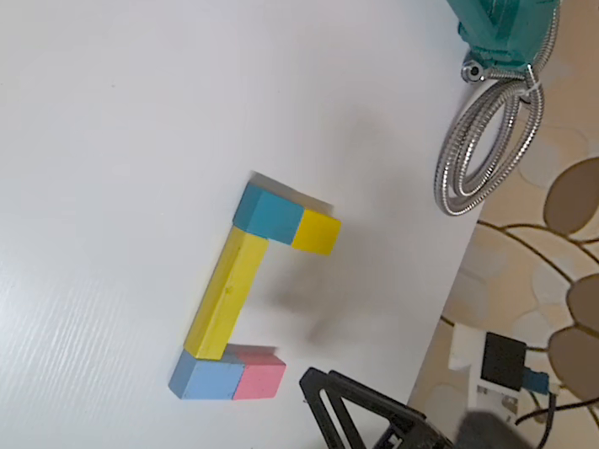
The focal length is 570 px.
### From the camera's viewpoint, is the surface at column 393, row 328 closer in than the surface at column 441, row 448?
No

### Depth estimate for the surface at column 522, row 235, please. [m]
0.84 m

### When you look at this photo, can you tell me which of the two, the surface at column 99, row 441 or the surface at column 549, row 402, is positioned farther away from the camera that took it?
The surface at column 549, row 402

